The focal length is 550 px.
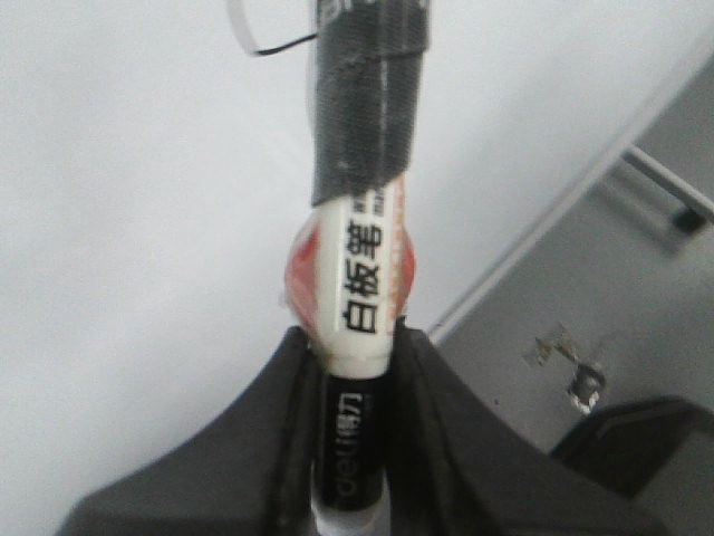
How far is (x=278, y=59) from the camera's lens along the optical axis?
0.26 metres

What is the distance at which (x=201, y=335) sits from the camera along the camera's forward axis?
0.972 feet

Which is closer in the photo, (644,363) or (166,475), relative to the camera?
(166,475)

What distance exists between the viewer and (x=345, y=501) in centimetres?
11.1

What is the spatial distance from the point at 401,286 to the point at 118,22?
0.19 meters

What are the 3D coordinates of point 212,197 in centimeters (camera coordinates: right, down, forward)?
(-7.2, -2.3, 27.0)

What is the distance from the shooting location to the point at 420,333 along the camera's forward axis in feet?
0.38

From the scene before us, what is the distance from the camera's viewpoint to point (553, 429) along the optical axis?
40.43 inches

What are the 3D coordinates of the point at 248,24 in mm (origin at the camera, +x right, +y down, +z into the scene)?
(-50, -100, 251)

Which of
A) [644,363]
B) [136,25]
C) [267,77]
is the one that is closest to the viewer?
[136,25]

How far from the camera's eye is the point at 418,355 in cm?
10.4

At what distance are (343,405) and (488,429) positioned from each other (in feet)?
0.12

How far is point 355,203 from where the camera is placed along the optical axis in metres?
0.09

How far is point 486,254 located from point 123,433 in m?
0.26

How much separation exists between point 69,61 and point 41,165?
0.04 meters

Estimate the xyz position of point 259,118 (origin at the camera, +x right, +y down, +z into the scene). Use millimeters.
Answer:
(-49, -61, 269)

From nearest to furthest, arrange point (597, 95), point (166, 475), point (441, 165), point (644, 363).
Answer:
1. point (166, 475)
2. point (441, 165)
3. point (597, 95)
4. point (644, 363)

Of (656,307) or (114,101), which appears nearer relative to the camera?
(114,101)

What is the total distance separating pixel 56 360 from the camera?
25.8cm

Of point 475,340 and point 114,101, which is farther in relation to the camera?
point 475,340

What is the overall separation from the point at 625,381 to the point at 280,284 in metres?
0.95

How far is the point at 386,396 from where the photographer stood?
0.11 meters

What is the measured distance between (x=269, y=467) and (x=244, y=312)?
0.817ft
